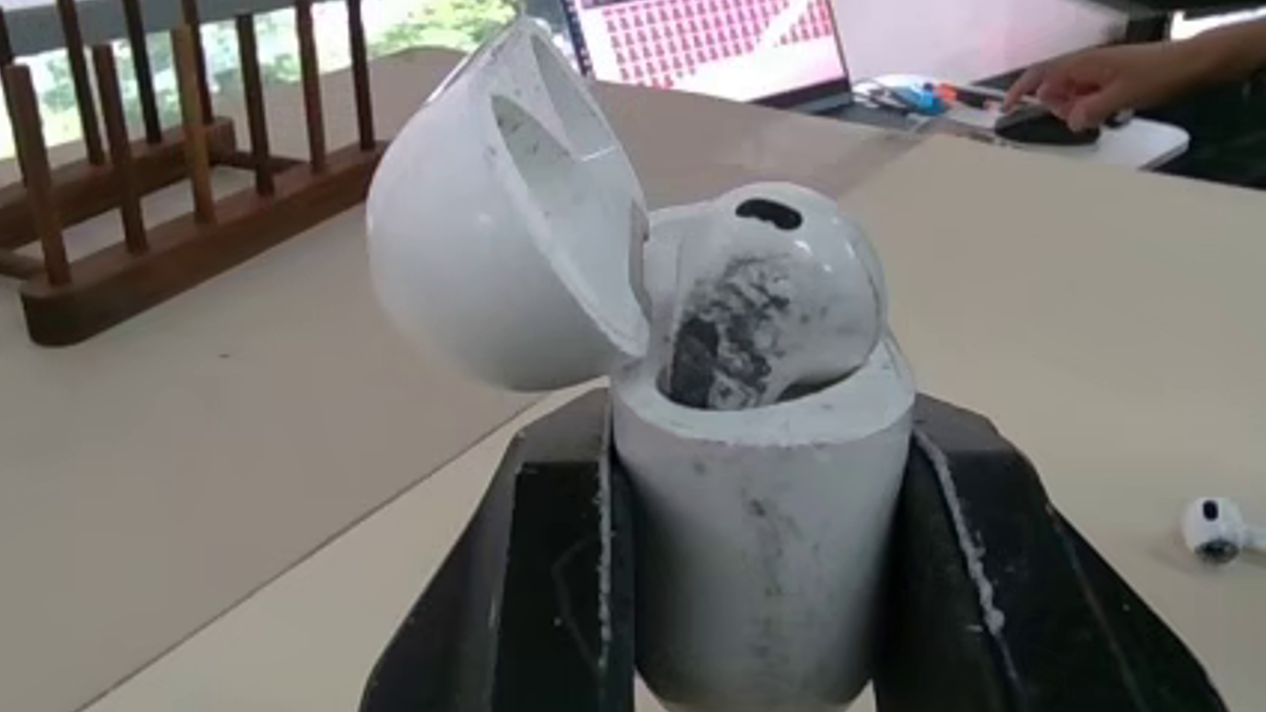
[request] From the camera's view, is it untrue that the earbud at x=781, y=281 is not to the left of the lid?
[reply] no
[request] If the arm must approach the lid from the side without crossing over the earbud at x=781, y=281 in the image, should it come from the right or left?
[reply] left
